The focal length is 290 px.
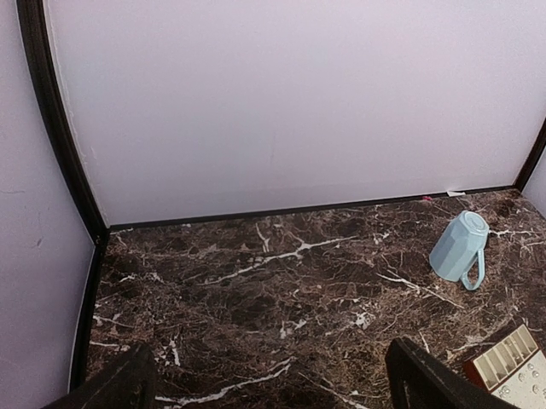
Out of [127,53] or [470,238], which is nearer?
[127,53]

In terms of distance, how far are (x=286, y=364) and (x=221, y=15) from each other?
475 mm

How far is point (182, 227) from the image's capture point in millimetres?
519

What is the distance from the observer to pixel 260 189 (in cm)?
55.1

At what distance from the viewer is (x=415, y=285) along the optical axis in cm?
43.4

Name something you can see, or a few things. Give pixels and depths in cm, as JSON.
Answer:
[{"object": "pale blue mug", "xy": [460, 247], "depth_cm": 39.9}]

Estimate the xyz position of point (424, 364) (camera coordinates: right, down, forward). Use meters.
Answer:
(0.047, 0.047, 0.069)

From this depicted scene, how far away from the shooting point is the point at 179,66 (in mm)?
381

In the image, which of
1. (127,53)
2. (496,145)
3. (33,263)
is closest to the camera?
(33,263)

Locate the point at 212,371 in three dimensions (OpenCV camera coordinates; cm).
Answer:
(-6.8, 21.0, 32.5)

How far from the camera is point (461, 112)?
518 mm

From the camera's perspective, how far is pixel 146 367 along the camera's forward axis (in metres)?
0.085

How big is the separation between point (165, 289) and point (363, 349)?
301 millimetres

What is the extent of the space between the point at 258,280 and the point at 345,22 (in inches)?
16.58

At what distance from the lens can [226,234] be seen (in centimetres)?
51.1

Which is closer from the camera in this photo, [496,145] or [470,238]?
[470,238]

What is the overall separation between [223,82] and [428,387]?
1.424ft

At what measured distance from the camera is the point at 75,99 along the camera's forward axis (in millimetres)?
371
